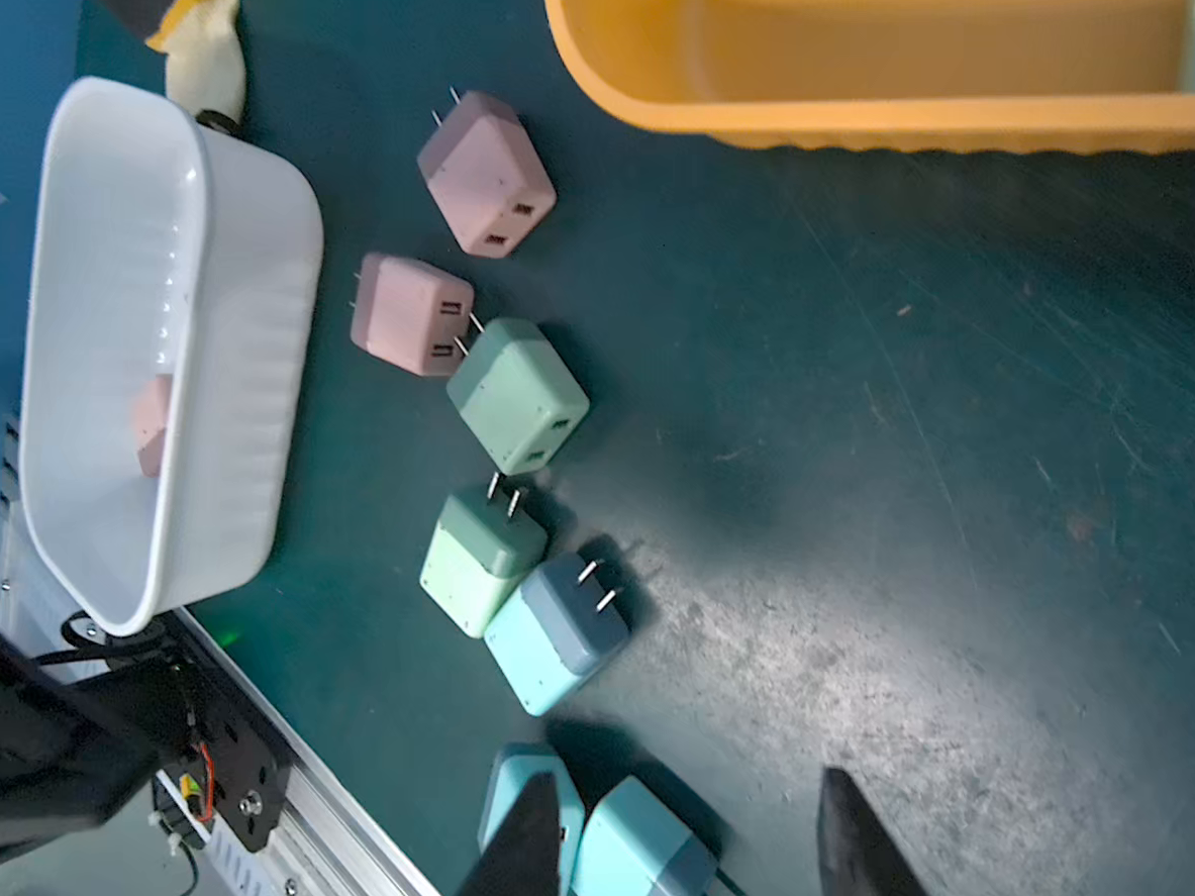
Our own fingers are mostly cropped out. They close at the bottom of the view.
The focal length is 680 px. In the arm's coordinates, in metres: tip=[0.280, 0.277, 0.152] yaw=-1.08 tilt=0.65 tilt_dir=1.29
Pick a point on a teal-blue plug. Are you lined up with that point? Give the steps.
Teal-blue plug: at (642, 876)
Spot straight below the gripper: (898, 600)
Gap right in the picture ≈ -0.083 m
Gap up in the picture ≈ -0.098 m
Picture right, in the arm's axes = (cos(yaw), sin(yaw)) = (cos(-1.08), sin(-1.08)) = (0.471, -0.882)
Picture up, in the arm's axes = (-sin(yaw), cos(yaw)) = (0.882, 0.471)
Move = gap right · picture right + gap up · picture up = -0.083 · (0.471, -0.882) + (-0.098) · (0.882, 0.471) = (-0.126, 0.027) m
Goal = tip + move = (0.280, 0.277) + (-0.126, 0.027) = (0.154, 0.304) m
Length of the move = √((-0.126)² + 0.027²) = 0.129 m
Lined up (within 0.02 m)? 0.129 ≥ 0.02, so no
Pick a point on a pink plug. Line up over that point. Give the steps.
Pink plug: at (481, 164)
Spot straight below the gripper: (898, 600)
Gap right in the picture ≈ -0.153 m
Gap up in the picture ≈ 0.145 m
Picture right, in the arm's axes = (cos(yaw), sin(yaw)) = (cos(-1.08), sin(-1.08)) = (0.471, -0.882)
Picture up, in the arm's axes = (-sin(yaw), cos(yaw)) = (0.882, 0.471)
Move = gap right · picture right + gap up · picture up = -0.153 · (0.471, -0.882) + 0.145 · (0.882, 0.471) = (0.056, 0.203) m
Goal = tip + move = (0.280, 0.277) + (0.056, 0.203) = (0.336, 0.480) m
Length of the move = √(0.056² + 0.203²) = 0.211 m
Lined up before the move (within 0.02 m)? 0.211 ≥ 0.02, so no
